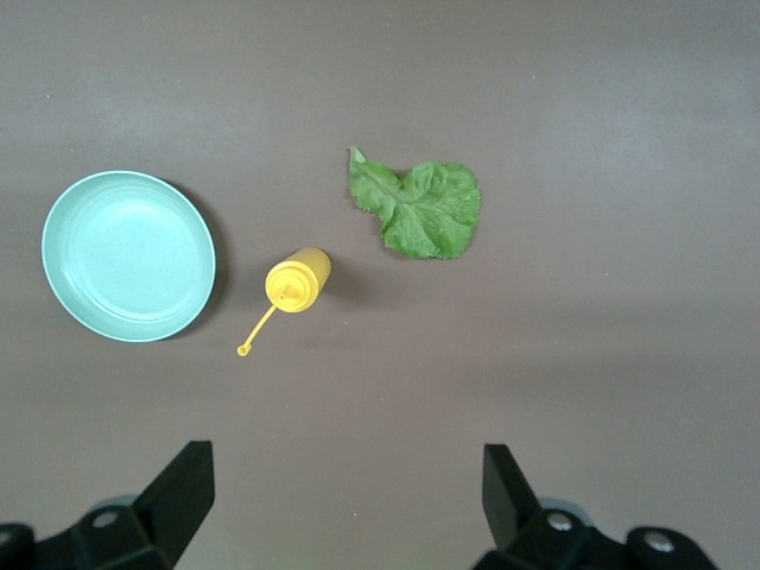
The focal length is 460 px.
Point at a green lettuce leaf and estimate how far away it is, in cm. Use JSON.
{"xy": [425, 210], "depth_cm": 53.0}
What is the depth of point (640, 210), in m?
0.538
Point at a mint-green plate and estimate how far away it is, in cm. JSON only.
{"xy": [127, 248], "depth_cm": 54.2}
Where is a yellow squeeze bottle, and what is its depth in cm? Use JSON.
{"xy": [297, 279], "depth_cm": 40.1}
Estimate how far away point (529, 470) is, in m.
0.605
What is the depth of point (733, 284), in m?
0.554
